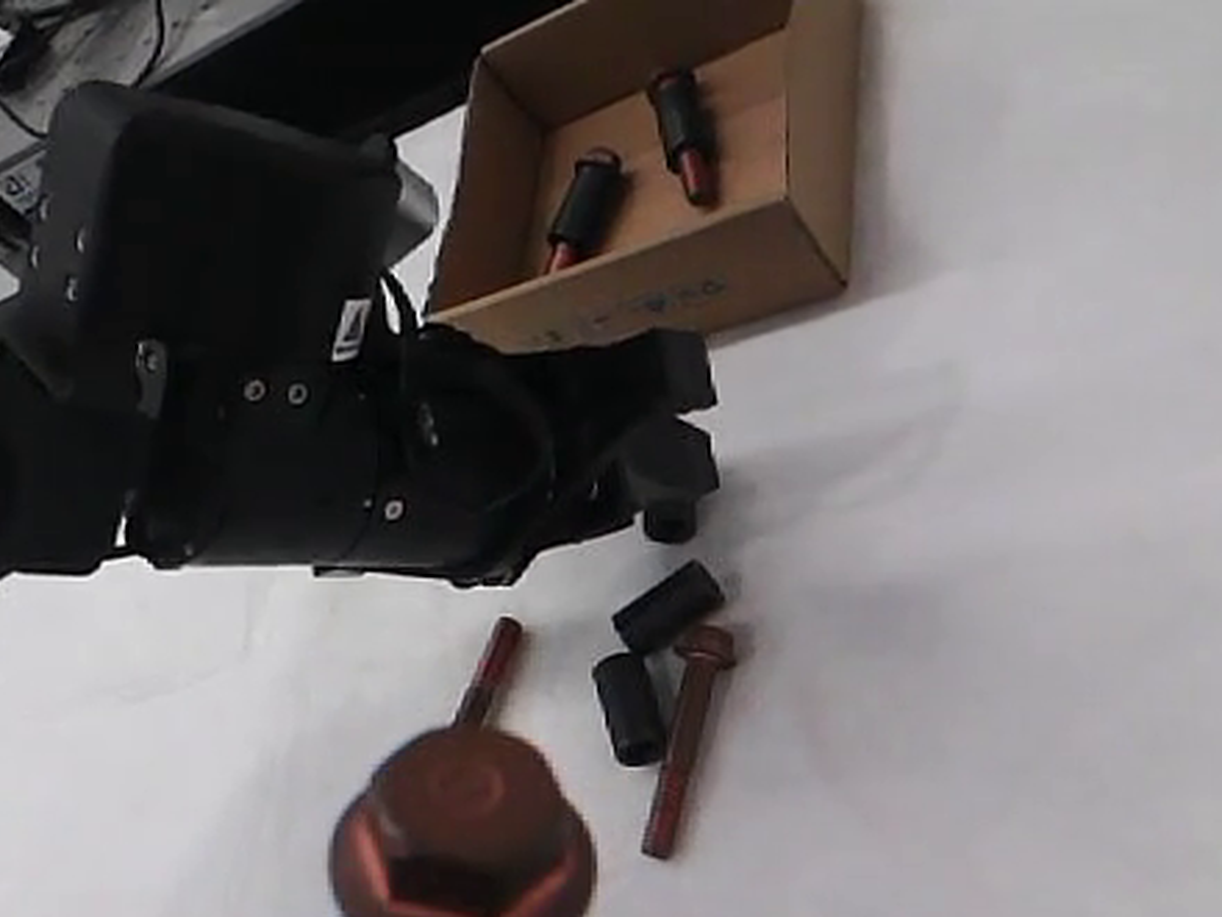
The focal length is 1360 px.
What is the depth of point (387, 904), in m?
0.089
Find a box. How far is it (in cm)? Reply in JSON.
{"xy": [559, 84], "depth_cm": 60.1}
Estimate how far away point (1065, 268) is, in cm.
42.9
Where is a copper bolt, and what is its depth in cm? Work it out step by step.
Location: (706, 646)
Opposite edges: (671, 858), (710, 625)
Size in the image = sqrt((710 - 671)**2 + (858 - 625)**2) = 236 px
True size ~ 7.5 cm
Distance = focal length * true size / size in the image = 1360 * 7.5 / 236 = 43.2 cm
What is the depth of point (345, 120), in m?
0.790
